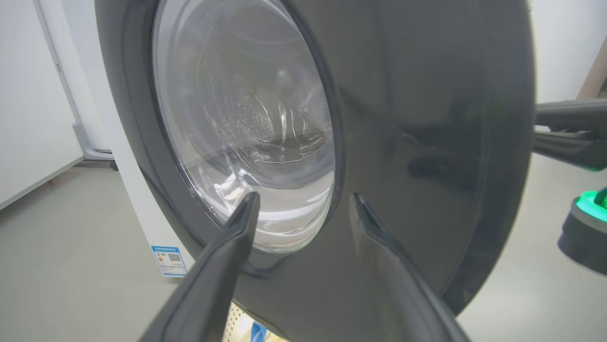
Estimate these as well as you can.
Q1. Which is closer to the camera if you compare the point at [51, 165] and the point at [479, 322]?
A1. the point at [479, 322]

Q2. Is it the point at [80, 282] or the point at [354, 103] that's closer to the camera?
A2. the point at [354, 103]

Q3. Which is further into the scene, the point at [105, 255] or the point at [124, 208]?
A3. the point at [124, 208]

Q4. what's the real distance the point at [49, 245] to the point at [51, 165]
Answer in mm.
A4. approx. 415 mm

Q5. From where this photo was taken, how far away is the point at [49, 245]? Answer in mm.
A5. approx. 677 mm

